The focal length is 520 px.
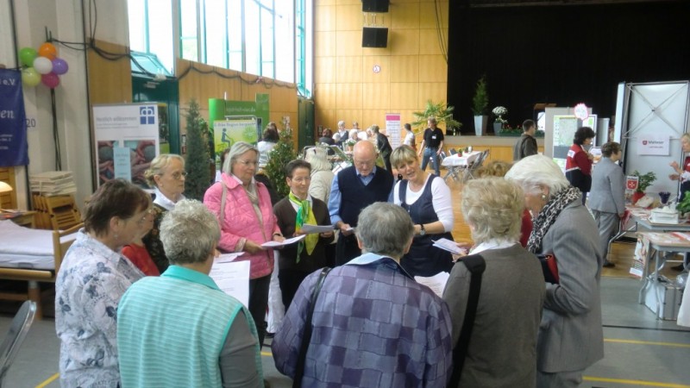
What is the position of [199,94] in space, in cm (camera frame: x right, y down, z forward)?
(-284, -194, 1020)

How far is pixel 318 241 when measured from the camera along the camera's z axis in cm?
334

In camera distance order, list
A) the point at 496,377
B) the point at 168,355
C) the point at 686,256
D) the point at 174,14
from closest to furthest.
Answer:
the point at 168,355 → the point at 496,377 → the point at 686,256 → the point at 174,14

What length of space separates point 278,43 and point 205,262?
1422cm

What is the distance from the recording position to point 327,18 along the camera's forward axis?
16.9 m

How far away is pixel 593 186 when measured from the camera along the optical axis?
19.0 ft

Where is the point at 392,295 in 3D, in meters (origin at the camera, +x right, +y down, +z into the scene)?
(0.13, 0.28, 1.46)

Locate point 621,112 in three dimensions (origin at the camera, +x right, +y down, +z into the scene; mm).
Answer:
(4647, -1370, 8781)

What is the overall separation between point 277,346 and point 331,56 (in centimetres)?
1623

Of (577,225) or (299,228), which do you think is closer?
(577,225)

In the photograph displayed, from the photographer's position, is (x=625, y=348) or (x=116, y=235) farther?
(x=625, y=348)

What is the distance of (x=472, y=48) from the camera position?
728 inches

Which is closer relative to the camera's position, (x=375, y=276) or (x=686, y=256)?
(x=375, y=276)

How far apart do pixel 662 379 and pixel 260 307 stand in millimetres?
2596

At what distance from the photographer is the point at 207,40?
1073 cm

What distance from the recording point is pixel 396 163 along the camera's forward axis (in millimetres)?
3160

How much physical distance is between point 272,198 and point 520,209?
3073mm

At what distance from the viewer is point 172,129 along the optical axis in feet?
28.9

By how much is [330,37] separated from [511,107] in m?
7.05

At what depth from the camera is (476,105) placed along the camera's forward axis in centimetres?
1658

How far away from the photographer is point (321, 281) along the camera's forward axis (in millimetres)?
1542

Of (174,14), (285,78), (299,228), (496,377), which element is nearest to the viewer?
(496,377)

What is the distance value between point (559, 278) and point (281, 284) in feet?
6.26
